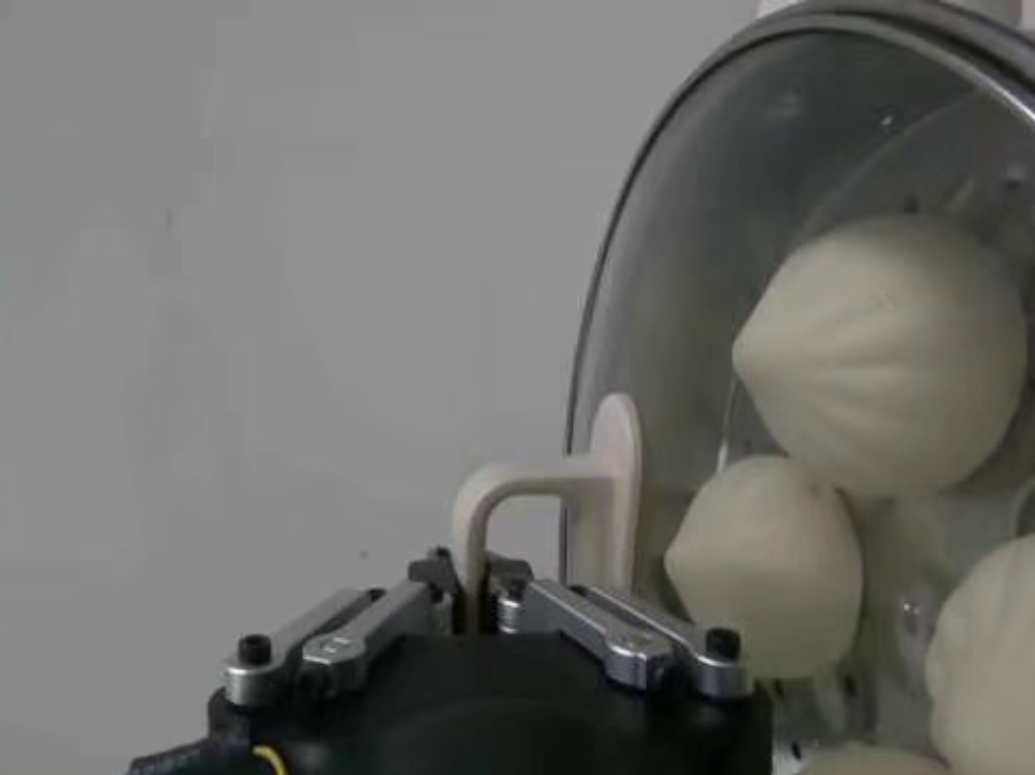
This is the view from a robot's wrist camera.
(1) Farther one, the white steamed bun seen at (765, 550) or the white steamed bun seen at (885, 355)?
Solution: The white steamed bun seen at (765, 550), by depth.
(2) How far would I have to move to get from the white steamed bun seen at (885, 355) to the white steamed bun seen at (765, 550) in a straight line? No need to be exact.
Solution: roughly 0.09 m
